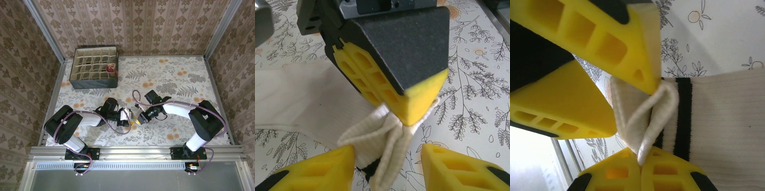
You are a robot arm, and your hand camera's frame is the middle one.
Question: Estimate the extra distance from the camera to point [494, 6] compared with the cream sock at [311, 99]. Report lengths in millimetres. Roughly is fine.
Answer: approximately 53 millimetres

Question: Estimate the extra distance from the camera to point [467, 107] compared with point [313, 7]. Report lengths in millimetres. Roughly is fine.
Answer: approximately 74 millimetres

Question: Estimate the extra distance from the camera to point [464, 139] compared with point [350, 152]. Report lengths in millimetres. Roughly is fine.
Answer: approximately 47 millimetres

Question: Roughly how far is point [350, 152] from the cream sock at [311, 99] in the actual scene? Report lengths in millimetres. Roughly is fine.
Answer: approximately 116 millimetres

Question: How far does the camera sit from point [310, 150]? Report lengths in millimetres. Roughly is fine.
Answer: approximately 144 millimetres

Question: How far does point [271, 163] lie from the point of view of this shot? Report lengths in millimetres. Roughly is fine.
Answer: approximately 142 millimetres

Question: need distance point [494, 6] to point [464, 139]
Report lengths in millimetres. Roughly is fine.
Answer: approximately 219 millimetres

